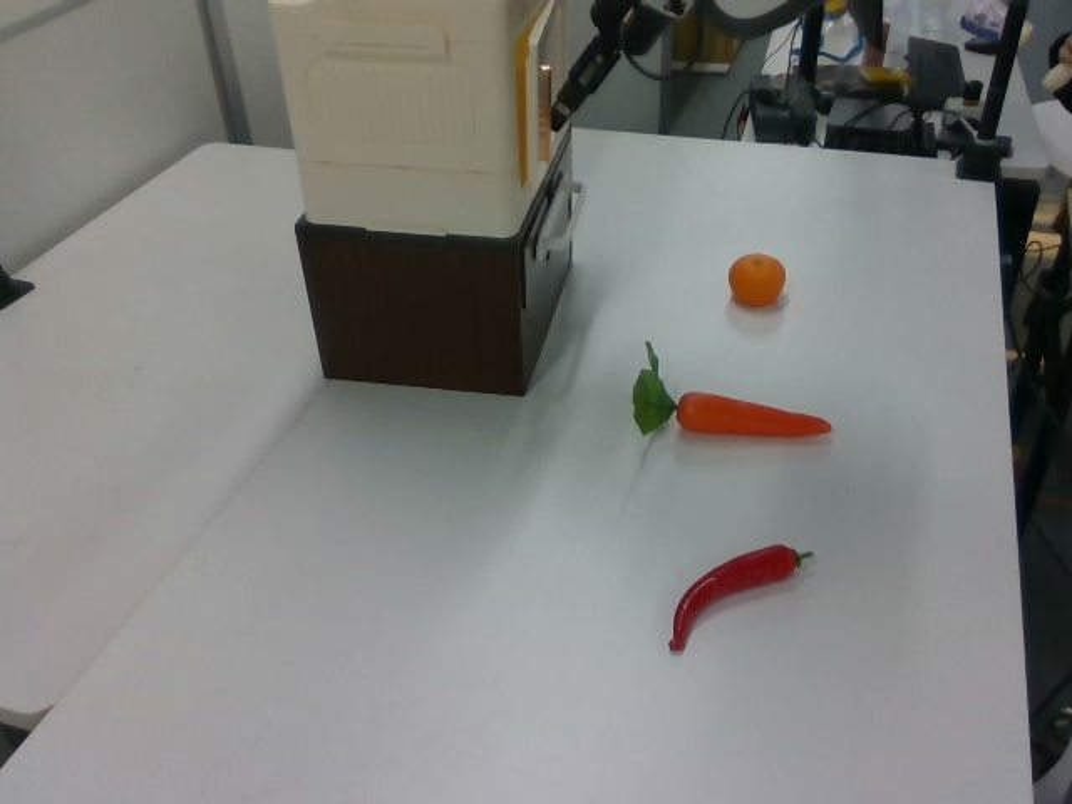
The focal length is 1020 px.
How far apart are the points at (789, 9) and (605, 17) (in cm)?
21.9
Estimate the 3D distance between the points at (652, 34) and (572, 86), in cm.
9.5
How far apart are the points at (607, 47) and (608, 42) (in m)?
0.005
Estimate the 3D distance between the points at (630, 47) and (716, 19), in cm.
15.0
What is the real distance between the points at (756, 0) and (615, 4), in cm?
19.1
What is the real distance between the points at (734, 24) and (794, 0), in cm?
5.4
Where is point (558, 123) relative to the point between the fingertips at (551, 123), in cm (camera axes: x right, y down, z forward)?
0.7, 0.4, -1.6
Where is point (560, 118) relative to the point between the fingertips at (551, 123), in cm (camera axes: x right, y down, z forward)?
0.9, 0.0, -2.0
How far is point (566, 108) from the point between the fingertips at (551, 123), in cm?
3.5
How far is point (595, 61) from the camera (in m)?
1.044
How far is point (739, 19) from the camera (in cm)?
87.9
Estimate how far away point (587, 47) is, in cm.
105.9
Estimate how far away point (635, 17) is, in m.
1.011
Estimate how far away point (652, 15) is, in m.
1.014
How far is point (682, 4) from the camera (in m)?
0.998
